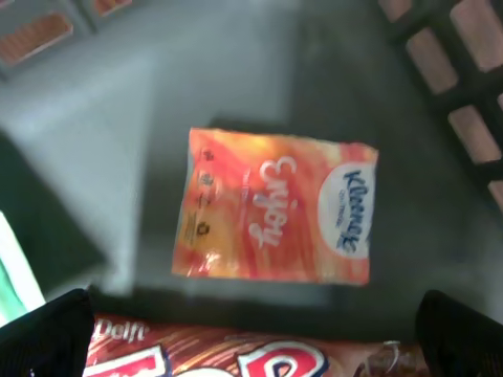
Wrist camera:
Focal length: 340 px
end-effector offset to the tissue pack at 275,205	0.9 cm right, 1.3 cm up, 3.6 cm forward
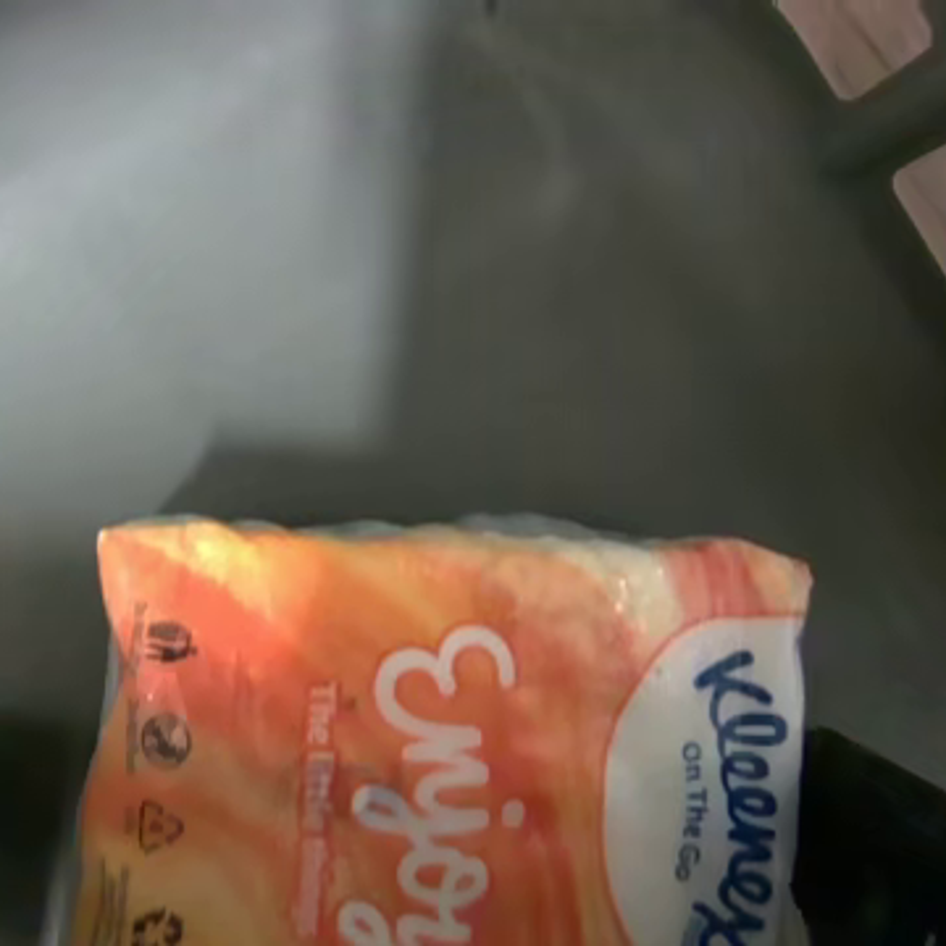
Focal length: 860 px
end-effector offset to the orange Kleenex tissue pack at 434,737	0.8 cm right, 1.6 cm up, 1.1 cm back
